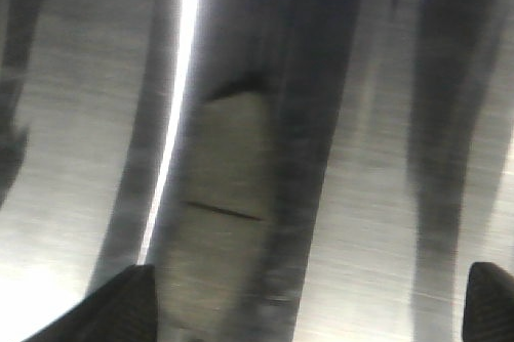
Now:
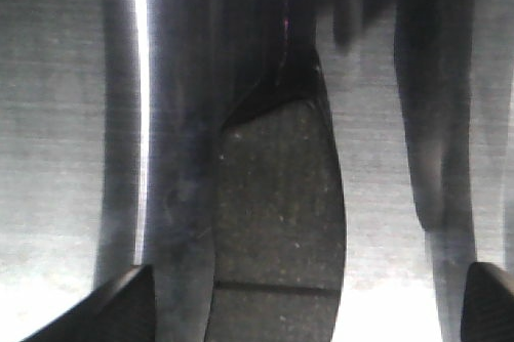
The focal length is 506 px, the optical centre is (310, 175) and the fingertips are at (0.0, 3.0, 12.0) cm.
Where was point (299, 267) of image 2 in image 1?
[243, 199]
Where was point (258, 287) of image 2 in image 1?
[213, 208]
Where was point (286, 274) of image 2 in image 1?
[233, 203]
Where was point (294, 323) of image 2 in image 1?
[234, 238]
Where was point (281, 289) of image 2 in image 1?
[229, 213]
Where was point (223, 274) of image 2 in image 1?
[190, 196]
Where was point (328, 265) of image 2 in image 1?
[262, 202]
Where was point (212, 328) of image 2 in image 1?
[176, 232]
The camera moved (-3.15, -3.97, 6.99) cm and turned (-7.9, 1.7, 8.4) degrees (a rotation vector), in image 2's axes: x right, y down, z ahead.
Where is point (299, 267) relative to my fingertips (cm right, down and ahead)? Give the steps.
In image 1: (243, 199)
Lens distortion: small
Corrected for the turn = (243, 199) rotated by (7.9, -1.7, -8.4) degrees = (227, 140)
Parallax in y = 140 - 267 = -127 px
Pixels from centre = 140 - 175 = -35 px
Depth = (focal length * move down - pixels from centre * move ahead) / parallax = (506 * (-3.97) - (-35) * 6.99) / (-127) = (-2008.82 - (-244.65)) / (-127) = -1764.17 / (-127) = 13.9 cm
Right of the camera = (x - centre x) * depth / focal length = (299 - 310) * 13.9 / 506 = -0.3 cm
Down from the camera = (y - centre y) * depth / focal length = (267 - 175) * 13.9 / 506 = 2.5 cm
Offset = (right, down, depth) - fingertips = (-0.3, 2.5, 13.9) - (0.0, 3.0, 12.0) = (-0.3, -0.5, 1.9) cm
Would closing now pinch that exact spot? no
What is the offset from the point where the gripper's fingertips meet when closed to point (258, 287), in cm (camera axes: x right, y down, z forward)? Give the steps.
In image 1: (213, 208)
Lens distortion: small
Corrected for the turn = (213, 208) rotated by (7.9, -1.7, -8.4) degrees = (198, 153)
Parallax in y = 153 - 287 = -134 px
Pixels from centre = 153 - 175 = -22 px
Depth = (focal length * move down - pixels from centre * move ahead) / parallax = (506 * (-3.97) - (-22) * 6.99) / (-134) = (-2008.82 - (-153.78)) / (-134) = -1855.04 / (-134) = 13.8 cm
Right of the camera = (x - centre x) * depth / focal length = (258 - 310) * 13.8 / 506 = -1.4 cm
Down from the camera = (y - centre y) * depth / focal length = (287 - 175) * 13.8 / 506 = 3.1 cm
Offset = (right, down, depth) - fingertips = (-1.4, 3.1, 13.8) - (0.0, 3.0, 12.0) = (-1.4, 0.1, 1.8) cm
Would closing now pinch that exact spot? no
